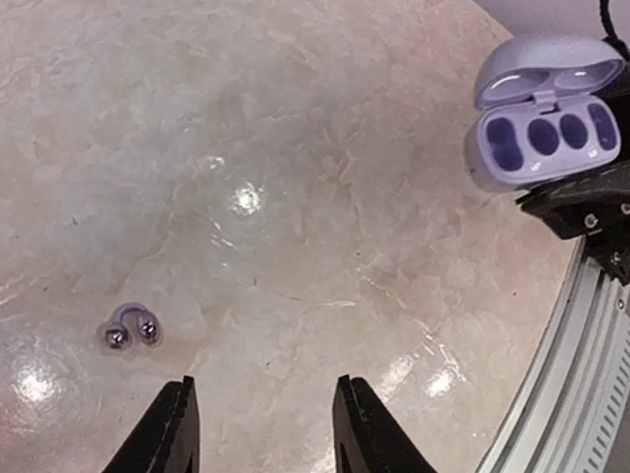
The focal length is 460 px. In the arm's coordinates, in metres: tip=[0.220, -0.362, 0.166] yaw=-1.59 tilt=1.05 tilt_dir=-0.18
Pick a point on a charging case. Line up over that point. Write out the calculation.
Charging case: at (541, 130)
Where the gripper would land: (187, 420)
Error right in the picture ≈ 0.090 m
Error up in the picture ≈ 0.073 m
Picture right, in the arm's axes = (cos(yaw), sin(yaw)) = (cos(-1.59), sin(-1.59)) = (-0.019, -1.000)
Picture up, in the arm's axes = (-sin(yaw), cos(yaw)) = (1.000, -0.019)
Move = error right × picture right + error up × picture up = 0.090 × (-0.019, -1.000) + 0.073 × (1.000, -0.019) = (0.071, -0.091) m
Goal = tip + move = (0.220, -0.362) + (0.071, -0.091) = (0.291, -0.453) m
Distance to move = √(0.071² + (-0.091)²) = 0.115 m
Already lined up (within 0.02 m)? 0.115 ≥ 0.02, so no
